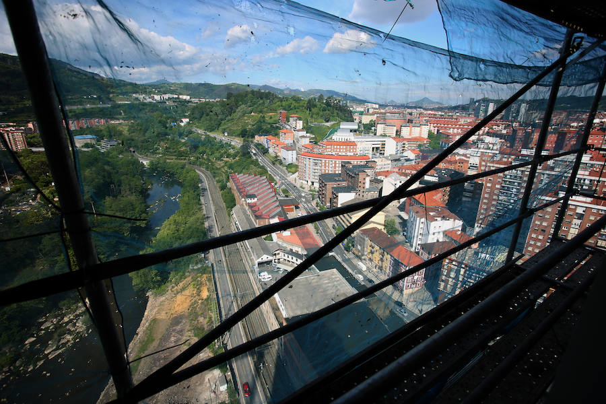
- the spot at pixel column 132, row 138 or the spot at pixel column 45, row 215 in front: the spot at pixel column 45, row 215
- estimated depth of the diagonal metal bar at column 334, row 242: 1.7 meters
- the spot at pixel column 3, row 153 camera distance: 1.4 meters
